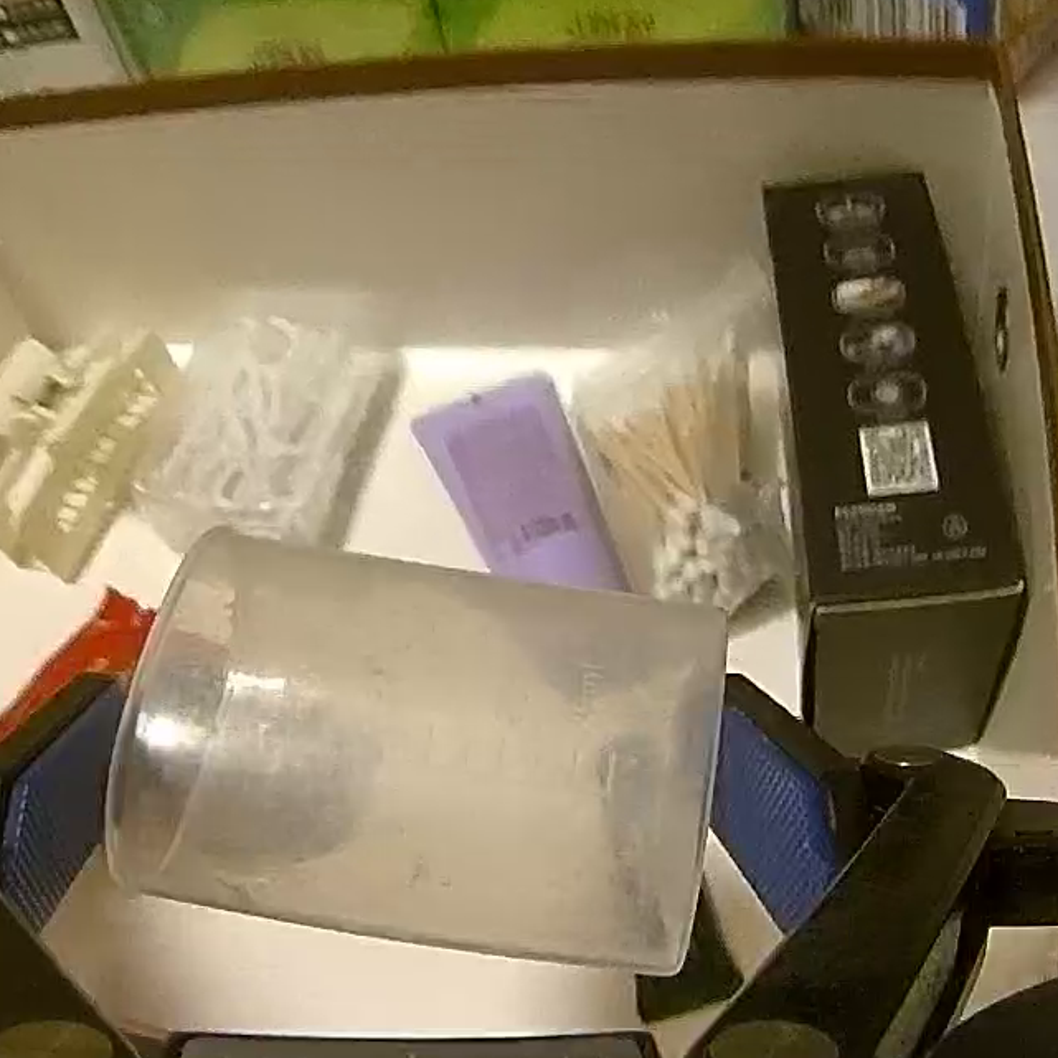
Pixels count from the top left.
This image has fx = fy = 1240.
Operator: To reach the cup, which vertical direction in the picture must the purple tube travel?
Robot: down
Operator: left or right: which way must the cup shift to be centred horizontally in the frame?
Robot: right
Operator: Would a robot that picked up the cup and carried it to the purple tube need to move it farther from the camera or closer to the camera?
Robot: farther
